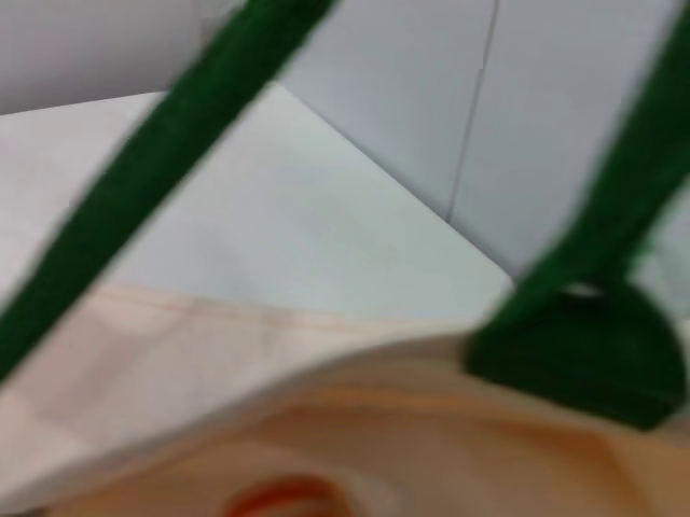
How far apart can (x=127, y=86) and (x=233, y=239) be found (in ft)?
1.182

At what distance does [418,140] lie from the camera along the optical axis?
0.537 meters

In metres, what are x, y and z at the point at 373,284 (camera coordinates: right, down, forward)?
(0.015, 0.017, 0.452)

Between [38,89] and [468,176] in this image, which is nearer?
[468,176]

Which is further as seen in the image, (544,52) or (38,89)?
(38,89)

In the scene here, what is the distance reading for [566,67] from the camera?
40.3 cm

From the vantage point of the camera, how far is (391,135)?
1.870ft

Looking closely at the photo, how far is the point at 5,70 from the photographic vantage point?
66.2cm

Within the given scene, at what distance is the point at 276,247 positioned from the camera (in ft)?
1.608

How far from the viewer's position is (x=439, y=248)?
503mm

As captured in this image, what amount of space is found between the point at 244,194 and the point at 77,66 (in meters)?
0.302

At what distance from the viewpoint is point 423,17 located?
49.8 cm

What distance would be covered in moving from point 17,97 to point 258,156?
11.09 inches

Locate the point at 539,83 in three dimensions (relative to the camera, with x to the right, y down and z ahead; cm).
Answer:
(12.0, -11.4, 42.2)

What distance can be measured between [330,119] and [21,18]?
319 mm

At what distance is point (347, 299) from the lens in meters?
0.436

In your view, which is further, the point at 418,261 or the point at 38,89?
the point at 38,89

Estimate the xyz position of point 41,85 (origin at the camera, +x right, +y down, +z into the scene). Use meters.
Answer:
(-0.326, -0.183, 0.691)

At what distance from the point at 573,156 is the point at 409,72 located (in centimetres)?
16.5

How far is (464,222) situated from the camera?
51.7 centimetres

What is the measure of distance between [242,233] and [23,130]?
27.2 centimetres
